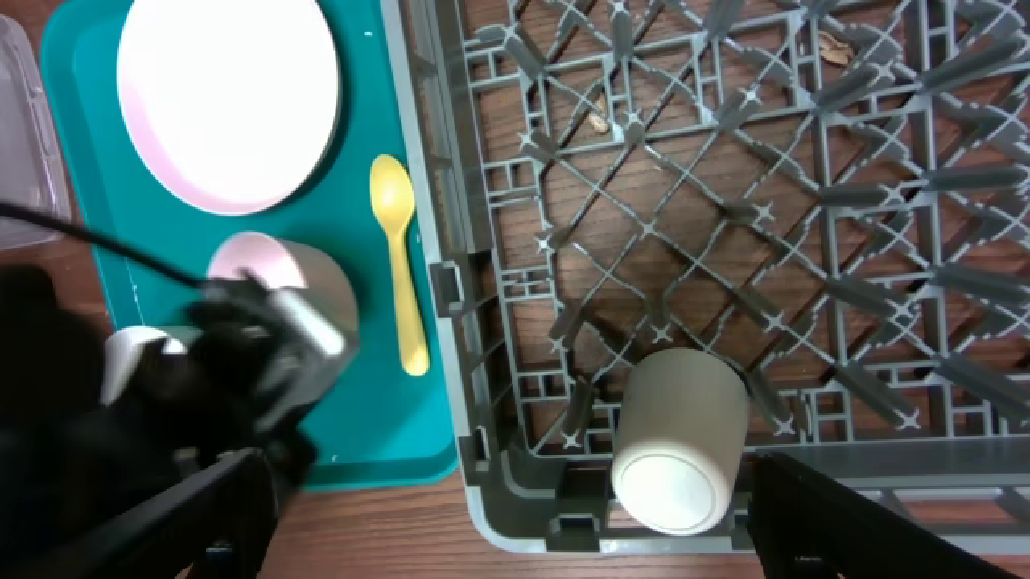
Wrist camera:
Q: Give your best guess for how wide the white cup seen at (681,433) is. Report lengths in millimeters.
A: 61
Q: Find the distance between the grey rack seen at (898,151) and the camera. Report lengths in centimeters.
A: 28.5
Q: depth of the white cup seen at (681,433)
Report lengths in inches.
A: 9.8
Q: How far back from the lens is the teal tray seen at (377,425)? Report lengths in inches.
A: 16.2
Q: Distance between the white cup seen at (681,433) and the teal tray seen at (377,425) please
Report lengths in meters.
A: 0.250
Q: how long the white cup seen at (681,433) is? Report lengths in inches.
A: 4.1
